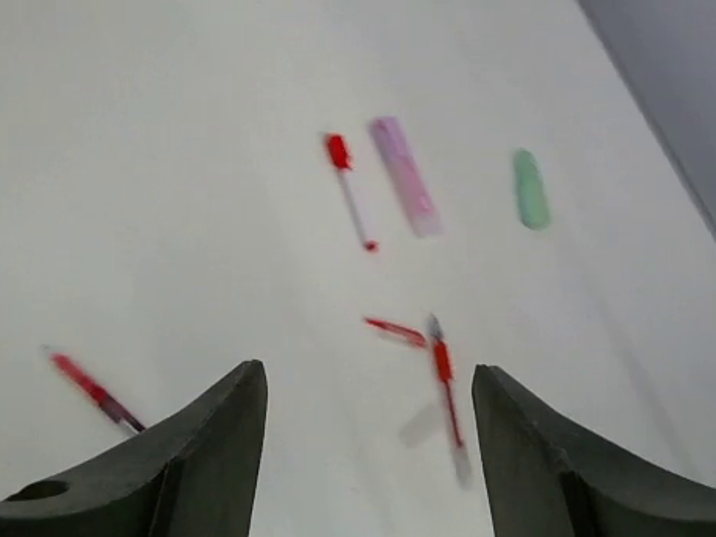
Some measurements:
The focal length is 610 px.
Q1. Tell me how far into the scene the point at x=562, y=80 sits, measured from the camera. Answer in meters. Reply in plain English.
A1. Seen from the camera, the point at x=562, y=80 lies at a depth of 0.695 meters.

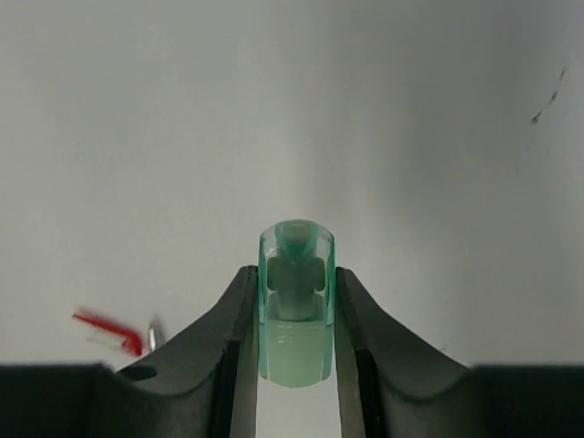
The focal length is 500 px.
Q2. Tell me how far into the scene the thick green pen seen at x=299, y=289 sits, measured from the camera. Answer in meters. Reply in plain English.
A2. Seen from the camera, the thick green pen seen at x=299, y=289 lies at a depth of 0.138 meters.

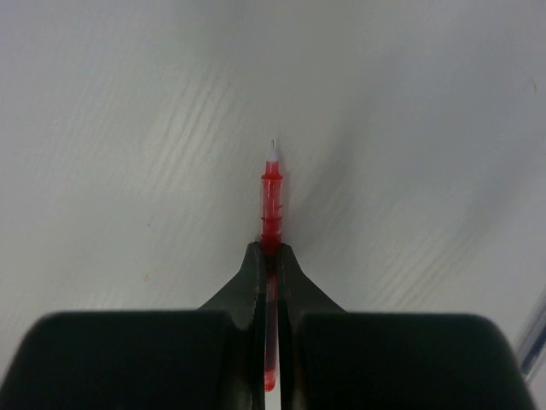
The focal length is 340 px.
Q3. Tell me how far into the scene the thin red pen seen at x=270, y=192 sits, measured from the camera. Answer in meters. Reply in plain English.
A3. Seen from the camera, the thin red pen seen at x=270, y=192 lies at a depth of 0.139 meters.

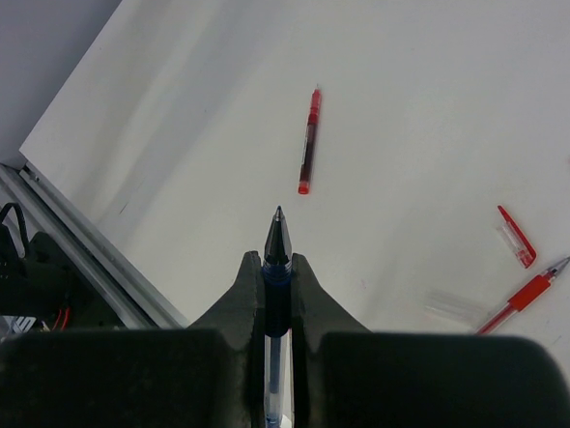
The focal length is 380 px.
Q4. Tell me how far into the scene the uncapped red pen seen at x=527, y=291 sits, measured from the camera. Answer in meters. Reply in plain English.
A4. Seen from the camera, the uncapped red pen seen at x=527, y=291 lies at a depth of 0.271 meters.

